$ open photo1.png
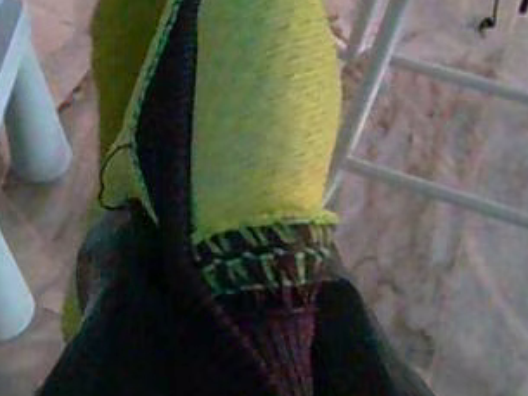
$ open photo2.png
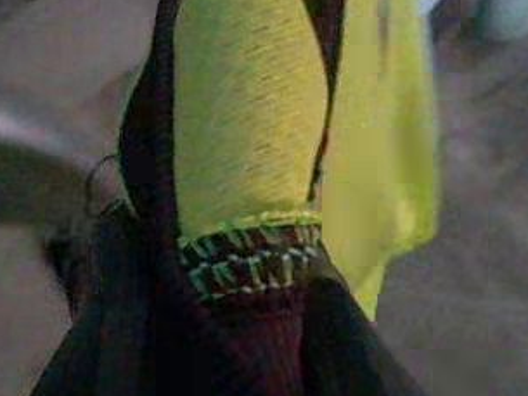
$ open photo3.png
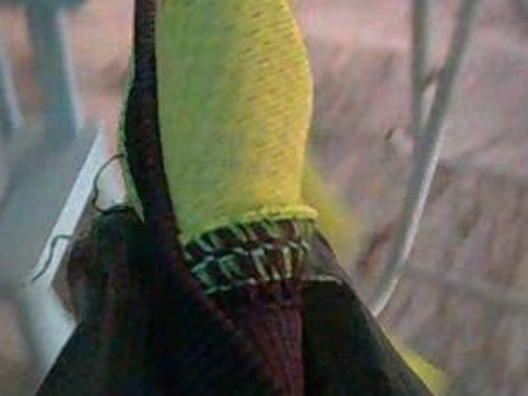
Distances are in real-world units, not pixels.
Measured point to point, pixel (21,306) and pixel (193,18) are 0.767 meters apart.
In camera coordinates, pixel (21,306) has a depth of 0.778 meters.
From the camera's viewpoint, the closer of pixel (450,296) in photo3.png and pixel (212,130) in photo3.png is pixel (212,130) in photo3.png.
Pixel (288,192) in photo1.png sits 0.066 meters from the camera.
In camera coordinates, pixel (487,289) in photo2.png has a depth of 0.900 meters.
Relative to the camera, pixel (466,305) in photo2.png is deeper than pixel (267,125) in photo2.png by 0.821 meters.
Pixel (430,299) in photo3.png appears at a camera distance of 1.059 meters.
